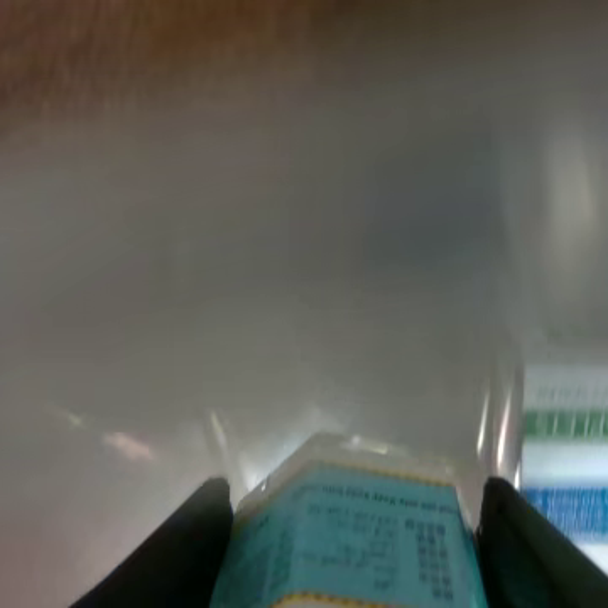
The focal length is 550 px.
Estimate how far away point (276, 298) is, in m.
0.121
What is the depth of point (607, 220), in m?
0.109
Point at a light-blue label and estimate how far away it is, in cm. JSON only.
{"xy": [355, 534], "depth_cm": 7.1}
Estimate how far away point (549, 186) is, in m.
0.107
